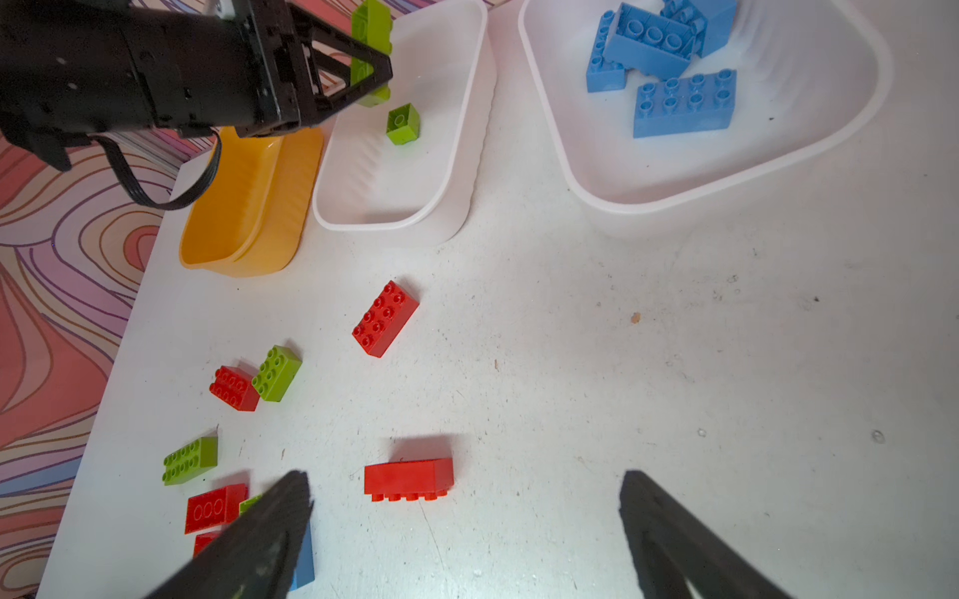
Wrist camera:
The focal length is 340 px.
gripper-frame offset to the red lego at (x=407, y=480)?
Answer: Move the gripper 1.5 in to the left, 5.4 in down and 4.1 in forward.
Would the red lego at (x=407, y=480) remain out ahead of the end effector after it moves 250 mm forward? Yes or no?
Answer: No
